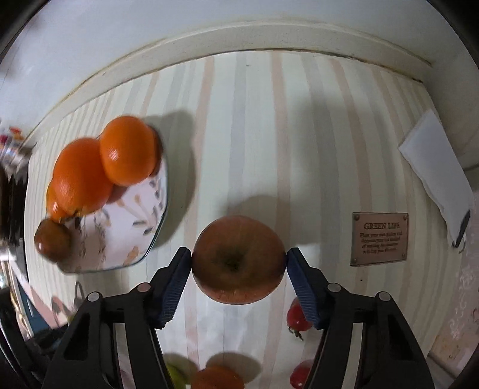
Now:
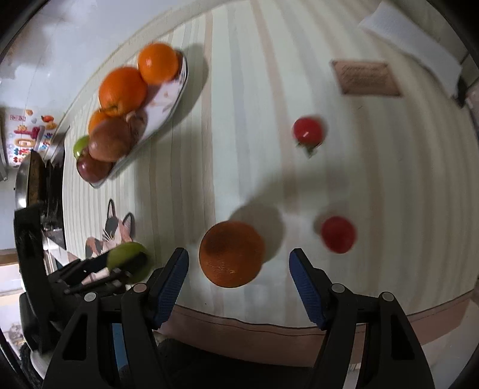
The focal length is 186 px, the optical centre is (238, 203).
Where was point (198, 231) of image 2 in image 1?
[181, 356]
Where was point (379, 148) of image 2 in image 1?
hidden
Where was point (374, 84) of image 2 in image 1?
[386, 247]
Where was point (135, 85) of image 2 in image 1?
[95, 185]
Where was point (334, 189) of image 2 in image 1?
[310, 349]
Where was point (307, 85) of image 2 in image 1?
[318, 249]
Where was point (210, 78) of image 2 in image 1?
[197, 197]
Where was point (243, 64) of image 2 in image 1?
[246, 190]
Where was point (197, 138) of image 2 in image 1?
hidden
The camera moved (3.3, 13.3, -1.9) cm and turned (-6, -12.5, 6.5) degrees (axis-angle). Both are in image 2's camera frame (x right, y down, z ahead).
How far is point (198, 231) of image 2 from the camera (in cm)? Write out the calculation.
In image 1: (181, 356)
Lens distortion: too large to triangulate
Estimated depth ≈ 19.5 cm
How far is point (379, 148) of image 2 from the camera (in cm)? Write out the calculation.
In image 1: hidden, so can't triangulate
Estimated depth ≈ 12.5 cm
